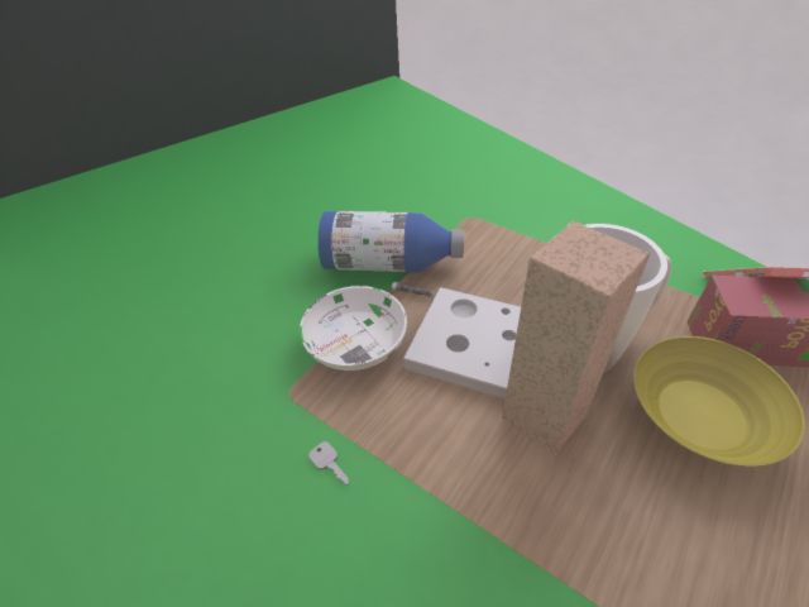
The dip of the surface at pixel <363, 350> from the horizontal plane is 0°.
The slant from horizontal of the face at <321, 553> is 0°.
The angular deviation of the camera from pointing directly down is 45°.
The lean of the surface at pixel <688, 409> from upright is 90°.
